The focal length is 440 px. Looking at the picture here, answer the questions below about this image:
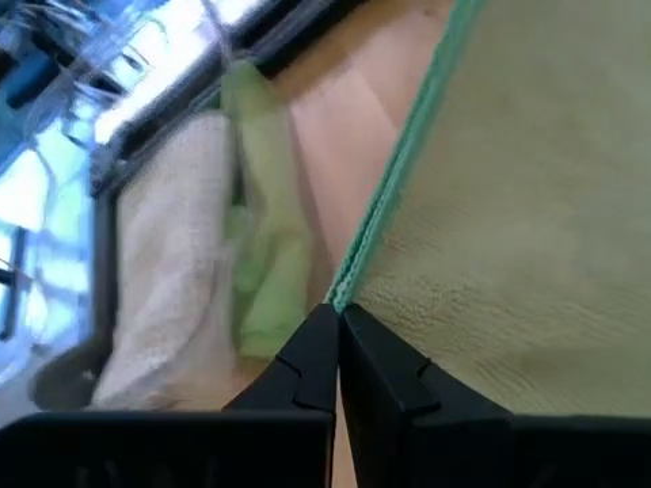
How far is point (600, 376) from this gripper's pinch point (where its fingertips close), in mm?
111

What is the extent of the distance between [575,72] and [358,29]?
0.157 meters

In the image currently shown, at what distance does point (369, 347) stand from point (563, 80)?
0.196 m

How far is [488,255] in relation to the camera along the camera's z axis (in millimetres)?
195

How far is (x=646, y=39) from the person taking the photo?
203 mm

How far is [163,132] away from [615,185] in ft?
1.078

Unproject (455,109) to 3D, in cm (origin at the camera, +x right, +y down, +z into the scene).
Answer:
(6.9, -7.2, 23.9)

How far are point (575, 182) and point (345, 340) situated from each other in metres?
0.154

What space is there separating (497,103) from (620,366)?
134 millimetres

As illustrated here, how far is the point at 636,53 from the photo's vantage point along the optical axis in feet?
0.666

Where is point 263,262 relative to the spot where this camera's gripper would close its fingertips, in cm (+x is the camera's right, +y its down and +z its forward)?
(-3.7, -1.1, 12.1)

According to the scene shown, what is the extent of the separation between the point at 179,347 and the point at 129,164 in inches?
9.54

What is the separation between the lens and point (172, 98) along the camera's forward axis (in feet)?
1.251

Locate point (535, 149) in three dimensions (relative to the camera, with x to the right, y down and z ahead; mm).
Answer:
(96, -43, 207)

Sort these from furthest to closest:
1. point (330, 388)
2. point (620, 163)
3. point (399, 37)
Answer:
point (399, 37), point (620, 163), point (330, 388)

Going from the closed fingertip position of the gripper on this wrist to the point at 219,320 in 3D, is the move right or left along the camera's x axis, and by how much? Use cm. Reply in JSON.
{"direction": "left", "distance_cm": 5.6}

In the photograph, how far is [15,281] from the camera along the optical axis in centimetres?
235.4

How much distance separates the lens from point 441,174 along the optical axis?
22.6 centimetres

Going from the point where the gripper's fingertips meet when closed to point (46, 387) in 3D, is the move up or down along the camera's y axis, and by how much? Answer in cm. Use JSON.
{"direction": "down", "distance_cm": 8.0}

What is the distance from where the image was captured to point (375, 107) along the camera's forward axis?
277mm

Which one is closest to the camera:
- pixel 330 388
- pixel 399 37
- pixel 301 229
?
pixel 330 388

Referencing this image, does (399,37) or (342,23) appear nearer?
(399,37)

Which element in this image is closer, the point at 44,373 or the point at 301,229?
the point at 301,229

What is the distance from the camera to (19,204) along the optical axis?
2.711m

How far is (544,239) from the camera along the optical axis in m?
0.189

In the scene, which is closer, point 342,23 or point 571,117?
point 571,117

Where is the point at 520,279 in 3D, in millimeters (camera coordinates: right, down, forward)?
(80, 15, 185)
